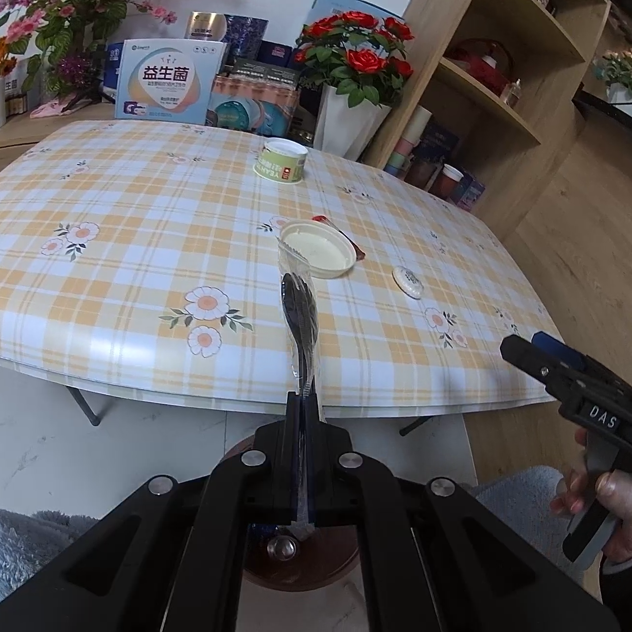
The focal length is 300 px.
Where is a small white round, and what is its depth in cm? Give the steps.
Location: (405, 277)
Edge pixels: (395, 266), (420, 297)
Size in pixels = sqrt((420 - 395)^2 + (297 - 266)^2) = 40 px
Actual size: about 5.0 cm
Depth = focal length * actual size / size in pixels = 300 * 5.0 / 40 = 37.5 cm
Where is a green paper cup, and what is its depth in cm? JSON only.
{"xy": [281, 159], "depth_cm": 41.0}
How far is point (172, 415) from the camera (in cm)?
64.1
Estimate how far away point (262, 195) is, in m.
0.396
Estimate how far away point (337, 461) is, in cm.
7.9
